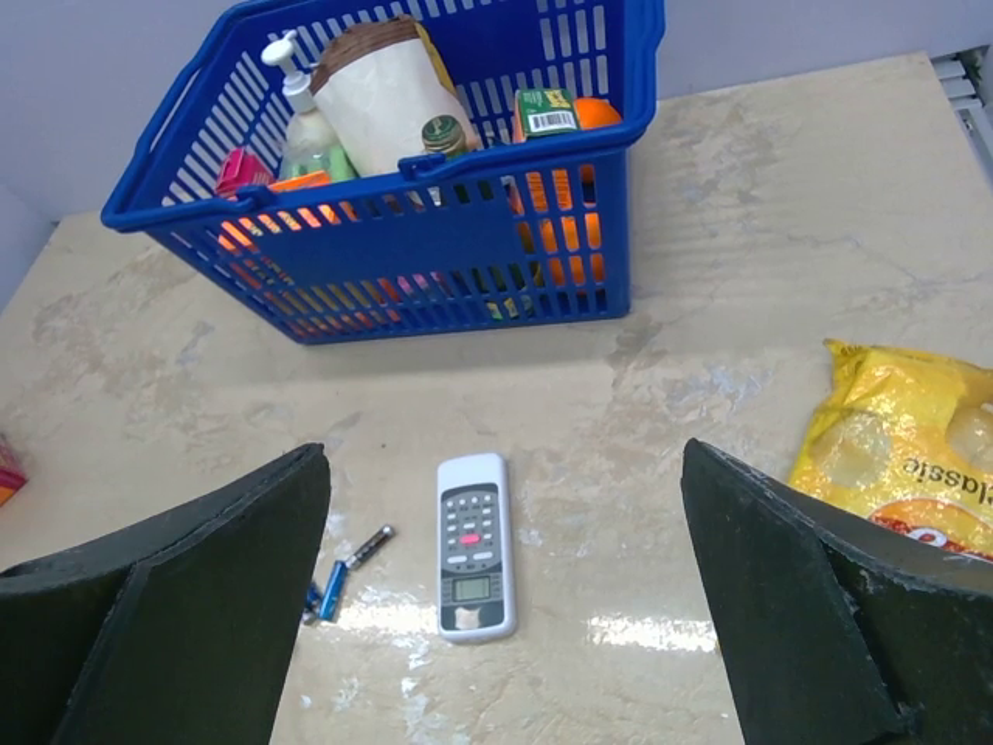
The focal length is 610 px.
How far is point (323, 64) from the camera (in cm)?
49.8
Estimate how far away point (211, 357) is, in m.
0.634
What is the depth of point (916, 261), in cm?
46.9
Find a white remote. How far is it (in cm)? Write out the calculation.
Pixel: (477, 612)
Endpoints: (468, 456), (478, 642)
Size in the image = √((478 − 468)² + (642 − 456)²) = 186 px
Physical size ≈ 13.3 cm
Distance from the camera = focal length × physical size ÷ size in the image = 610 × 13.3 ÷ 186 = 43.6 cm
